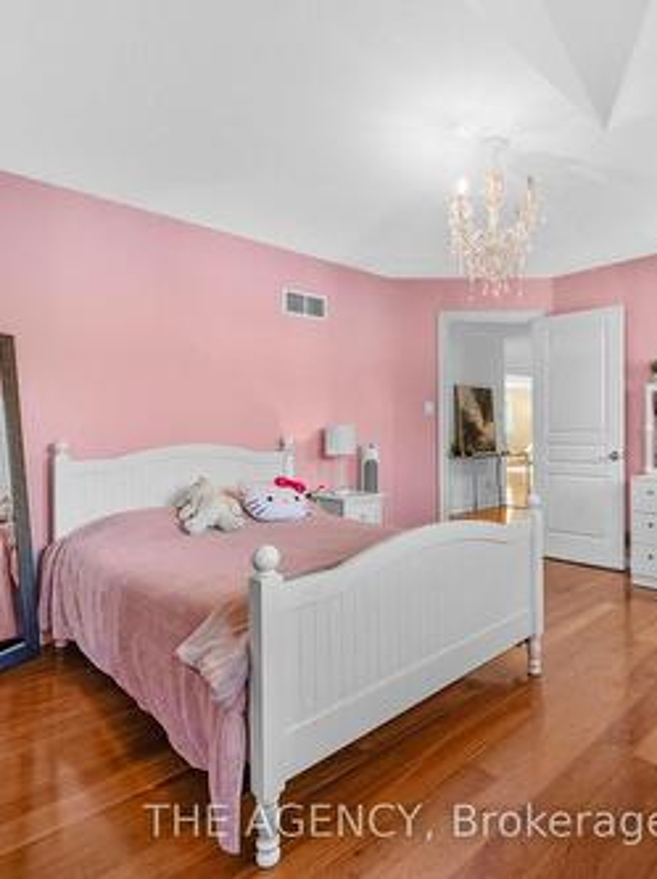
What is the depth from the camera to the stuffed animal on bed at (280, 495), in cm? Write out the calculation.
Edge pixels: (240, 498), (310, 498)
True size across the line of sight ≈ 40.2 cm
Size in the image = 310 - 240 = 70 px
Focal length ≈ 550 px
Depth = focal length × true size / size in the image = 550 × 40.2 / 70 = 315.9 cm
